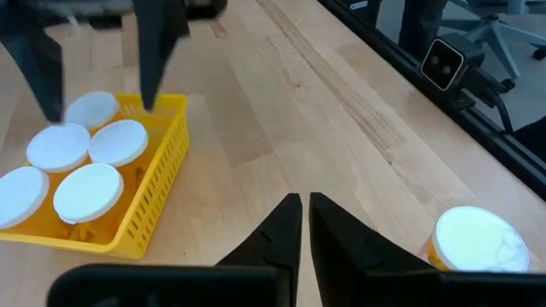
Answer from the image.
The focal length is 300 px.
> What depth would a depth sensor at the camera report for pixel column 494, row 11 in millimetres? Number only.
1533
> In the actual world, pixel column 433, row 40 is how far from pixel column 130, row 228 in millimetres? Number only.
337
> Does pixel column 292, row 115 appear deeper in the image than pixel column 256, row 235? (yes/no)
Yes
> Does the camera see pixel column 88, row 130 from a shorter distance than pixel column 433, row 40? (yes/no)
Yes
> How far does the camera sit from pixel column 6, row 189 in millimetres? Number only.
192
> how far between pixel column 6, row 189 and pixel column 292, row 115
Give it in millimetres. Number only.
249
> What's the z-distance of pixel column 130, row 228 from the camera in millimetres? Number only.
189
